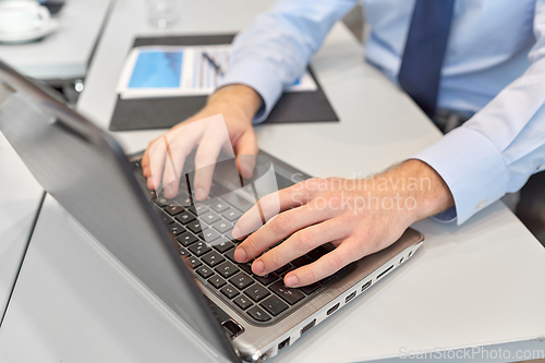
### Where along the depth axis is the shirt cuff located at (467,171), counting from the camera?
64.1 centimeters

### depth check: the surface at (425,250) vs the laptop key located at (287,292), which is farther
The surface at (425,250)

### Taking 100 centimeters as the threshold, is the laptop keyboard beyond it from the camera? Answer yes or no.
No

